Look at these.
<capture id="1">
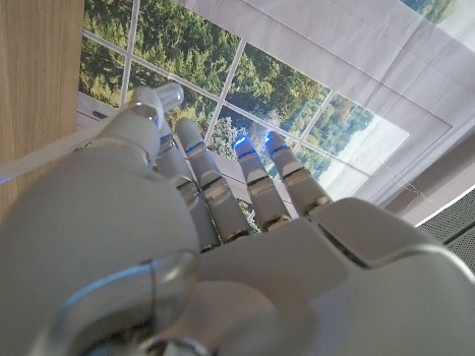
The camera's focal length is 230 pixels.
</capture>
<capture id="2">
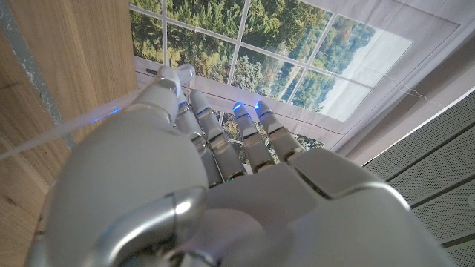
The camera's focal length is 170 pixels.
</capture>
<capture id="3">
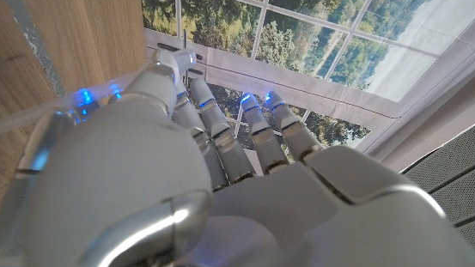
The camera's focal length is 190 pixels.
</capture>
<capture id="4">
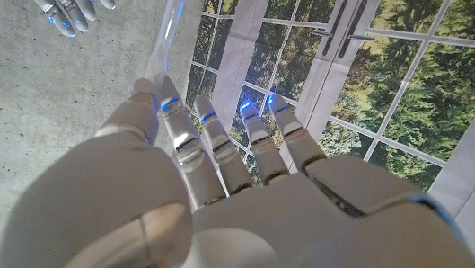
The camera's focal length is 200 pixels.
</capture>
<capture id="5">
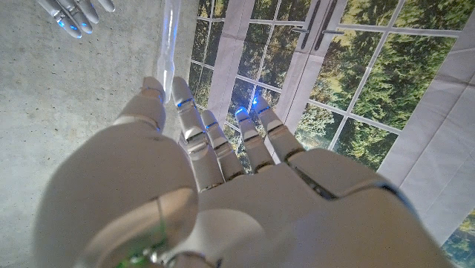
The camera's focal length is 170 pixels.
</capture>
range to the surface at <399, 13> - 380 mm
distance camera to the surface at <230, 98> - 742 mm
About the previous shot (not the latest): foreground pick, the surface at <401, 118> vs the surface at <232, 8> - The surface at <401, 118>
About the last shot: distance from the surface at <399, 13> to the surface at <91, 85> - 1013 mm
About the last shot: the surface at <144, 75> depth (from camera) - 811 mm
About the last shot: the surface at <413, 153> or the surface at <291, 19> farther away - The surface at <291, 19>
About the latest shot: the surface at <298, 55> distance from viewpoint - 531 mm
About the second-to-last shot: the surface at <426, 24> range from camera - 396 mm
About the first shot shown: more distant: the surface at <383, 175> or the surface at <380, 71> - The surface at <383, 175>
